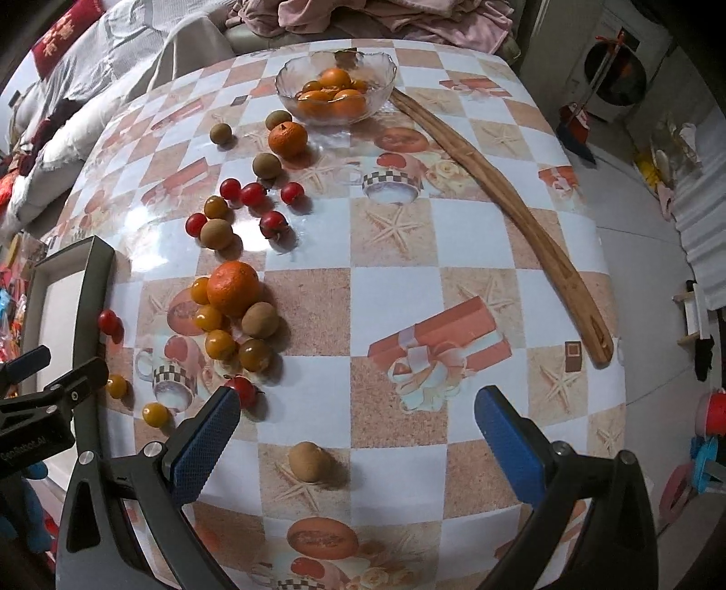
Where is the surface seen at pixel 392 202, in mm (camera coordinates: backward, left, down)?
(-216, -29, -88)

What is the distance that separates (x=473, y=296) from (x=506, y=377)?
0.07 m

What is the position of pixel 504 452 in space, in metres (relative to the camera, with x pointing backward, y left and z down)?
(-0.077, -0.051, 0.049)

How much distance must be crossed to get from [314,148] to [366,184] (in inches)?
2.78

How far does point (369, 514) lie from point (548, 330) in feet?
0.64

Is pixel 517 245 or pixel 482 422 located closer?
pixel 482 422

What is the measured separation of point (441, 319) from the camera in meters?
0.19

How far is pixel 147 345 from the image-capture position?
19.5 cm

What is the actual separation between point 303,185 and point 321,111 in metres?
0.08

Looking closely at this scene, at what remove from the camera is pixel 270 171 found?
0.21m

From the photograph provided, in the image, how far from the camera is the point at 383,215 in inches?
8.38

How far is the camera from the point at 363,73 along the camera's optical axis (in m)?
0.25

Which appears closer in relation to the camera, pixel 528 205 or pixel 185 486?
pixel 185 486

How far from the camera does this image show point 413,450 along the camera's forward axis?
6.67 inches

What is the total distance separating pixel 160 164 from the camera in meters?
0.25

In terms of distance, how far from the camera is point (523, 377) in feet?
0.58

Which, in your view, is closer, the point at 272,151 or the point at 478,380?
the point at 478,380

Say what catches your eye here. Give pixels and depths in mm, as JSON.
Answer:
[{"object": "table", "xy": [477, 236], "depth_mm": 206}, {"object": "longan", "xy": [307, 462], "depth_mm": 150}]
